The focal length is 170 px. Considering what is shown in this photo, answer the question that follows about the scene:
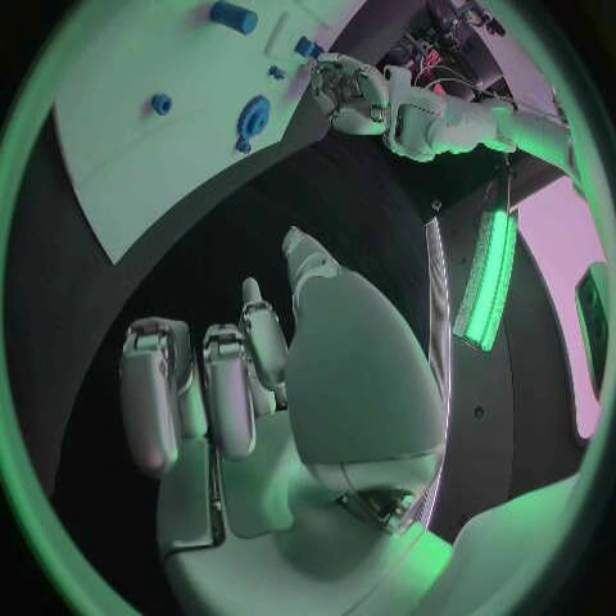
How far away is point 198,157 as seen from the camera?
0.172m

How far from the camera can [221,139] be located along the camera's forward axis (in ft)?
0.606

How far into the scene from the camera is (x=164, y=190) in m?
0.156

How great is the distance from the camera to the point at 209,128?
152 millimetres

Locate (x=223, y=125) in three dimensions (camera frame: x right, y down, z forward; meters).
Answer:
(-0.105, -0.195, 0.167)

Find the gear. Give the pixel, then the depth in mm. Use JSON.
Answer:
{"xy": [253, 118], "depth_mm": 189}

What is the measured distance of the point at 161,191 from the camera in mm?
151

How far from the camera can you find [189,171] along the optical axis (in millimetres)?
175

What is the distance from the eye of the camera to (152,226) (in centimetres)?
17.5

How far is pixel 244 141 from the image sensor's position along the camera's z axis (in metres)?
0.220

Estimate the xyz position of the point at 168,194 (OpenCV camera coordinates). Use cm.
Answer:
(-17.6, -11.9, 16.8)
